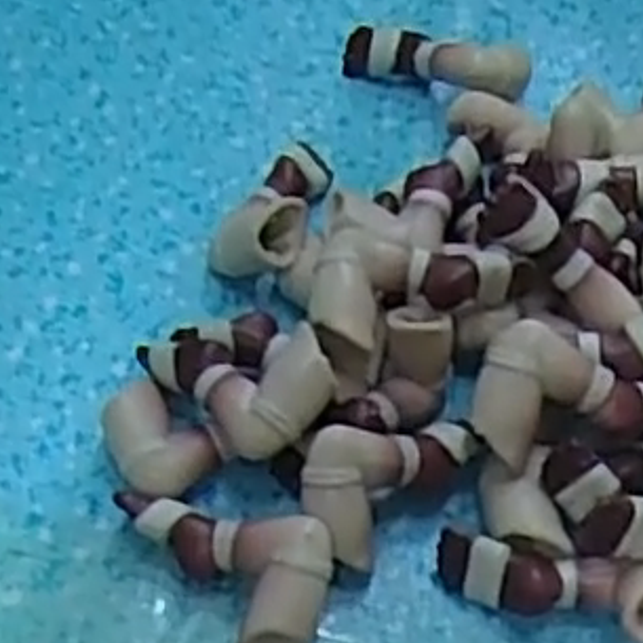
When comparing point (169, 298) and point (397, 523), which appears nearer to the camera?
point (397, 523)

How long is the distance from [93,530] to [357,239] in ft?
0.164

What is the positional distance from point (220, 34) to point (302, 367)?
0.085 m

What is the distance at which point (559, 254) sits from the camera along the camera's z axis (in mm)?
172

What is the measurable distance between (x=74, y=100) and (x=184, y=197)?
0.028 metres

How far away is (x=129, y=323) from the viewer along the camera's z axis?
0.598ft

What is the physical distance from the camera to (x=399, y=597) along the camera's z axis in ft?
0.522

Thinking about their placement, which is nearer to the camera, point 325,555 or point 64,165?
point 325,555

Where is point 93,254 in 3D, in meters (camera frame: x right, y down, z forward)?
(-0.033, -0.010, 0.189)

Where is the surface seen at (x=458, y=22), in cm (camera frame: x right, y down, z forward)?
(2.3, -5.0, 22.6)

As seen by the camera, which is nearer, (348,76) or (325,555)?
(325,555)

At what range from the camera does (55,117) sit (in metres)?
0.207

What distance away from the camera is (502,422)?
15.8cm

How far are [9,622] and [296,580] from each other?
35 mm

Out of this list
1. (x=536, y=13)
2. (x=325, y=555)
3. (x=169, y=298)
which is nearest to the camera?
(x=325, y=555)

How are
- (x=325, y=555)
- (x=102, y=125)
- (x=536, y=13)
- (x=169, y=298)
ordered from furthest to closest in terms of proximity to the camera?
(x=536, y=13) > (x=102, y=125) > (x=169, y=298) > (x=325, y=555)

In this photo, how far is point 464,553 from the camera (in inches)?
6.20

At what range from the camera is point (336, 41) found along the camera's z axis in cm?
22.2

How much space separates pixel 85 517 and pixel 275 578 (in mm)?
29

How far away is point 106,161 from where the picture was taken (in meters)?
0.202

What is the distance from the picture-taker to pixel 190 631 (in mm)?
154

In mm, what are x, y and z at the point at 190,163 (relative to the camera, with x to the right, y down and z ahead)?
(-20, -24, 203)

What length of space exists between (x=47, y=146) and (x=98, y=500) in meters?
0.065
